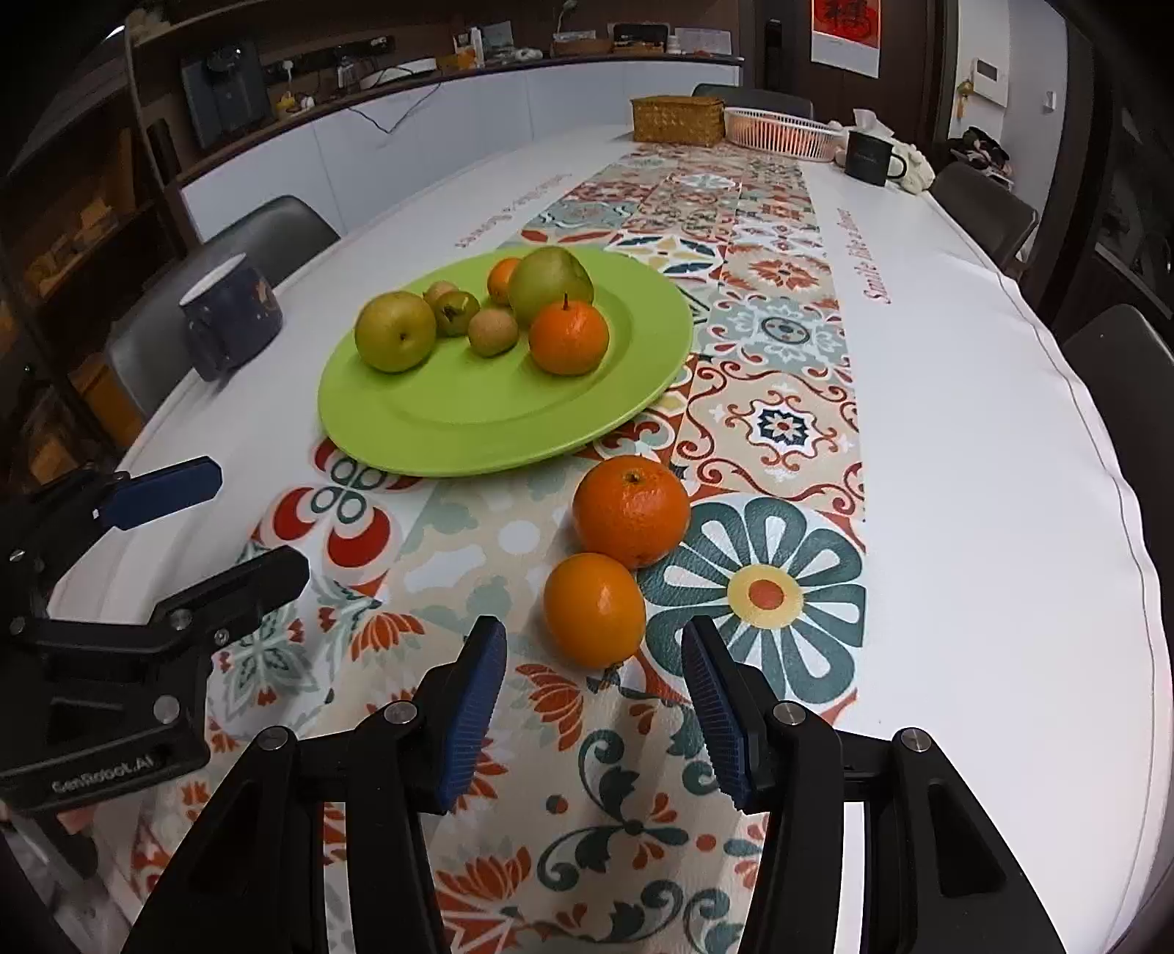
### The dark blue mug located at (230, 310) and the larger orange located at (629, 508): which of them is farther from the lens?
the dark blue mug

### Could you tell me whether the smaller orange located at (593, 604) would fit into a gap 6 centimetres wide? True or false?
true

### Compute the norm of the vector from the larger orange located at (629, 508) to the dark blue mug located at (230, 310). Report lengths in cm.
37.4 centimetres

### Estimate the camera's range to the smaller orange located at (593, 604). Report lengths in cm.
13.4 centimetres

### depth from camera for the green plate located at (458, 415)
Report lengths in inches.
8.6 inches

